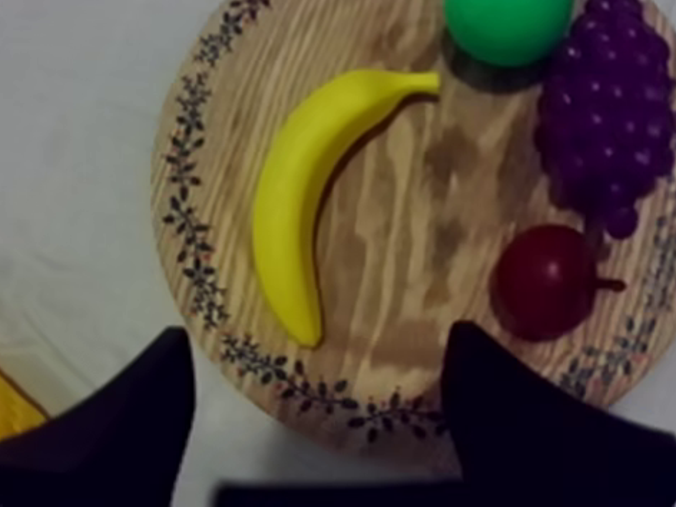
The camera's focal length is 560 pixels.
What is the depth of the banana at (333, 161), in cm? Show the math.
Real span ≈ 13.6 cm
Opposite edges: (267, 301), (377, 71)
Span in the image = √((377 − 267)² + (301 − 71)²) = 255 px
Distance from the camera = focal length × real span / span in the image = 560 × 13.6 / 255 = 29.9 cm
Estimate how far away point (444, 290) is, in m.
0.285
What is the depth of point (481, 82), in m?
0.297
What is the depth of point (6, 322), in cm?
37.4
